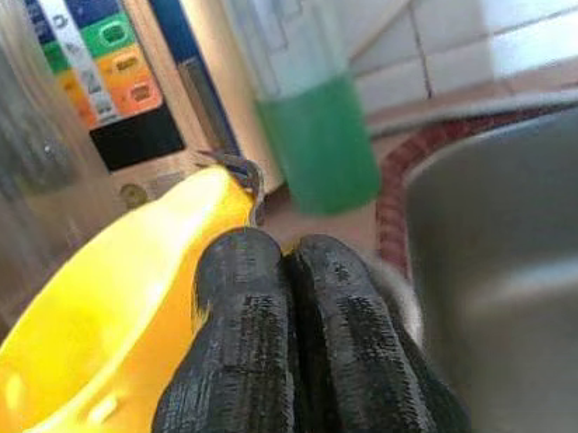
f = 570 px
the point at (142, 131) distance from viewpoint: 35.3 cm
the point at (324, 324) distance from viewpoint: 7.1 cm
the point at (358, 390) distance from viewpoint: 6.1 cm
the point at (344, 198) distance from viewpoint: 35.0 cm
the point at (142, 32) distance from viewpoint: 32.5 cm
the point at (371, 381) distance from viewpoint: 6.2 cm
